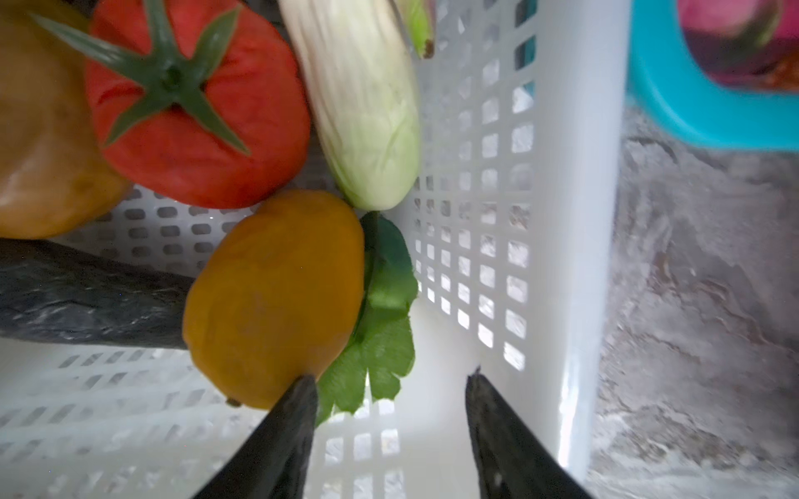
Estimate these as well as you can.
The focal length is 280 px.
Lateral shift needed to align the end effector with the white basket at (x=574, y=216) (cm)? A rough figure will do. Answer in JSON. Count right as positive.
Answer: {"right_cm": 5}
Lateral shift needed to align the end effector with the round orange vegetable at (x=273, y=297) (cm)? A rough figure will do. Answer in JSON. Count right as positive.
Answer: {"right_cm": -4}
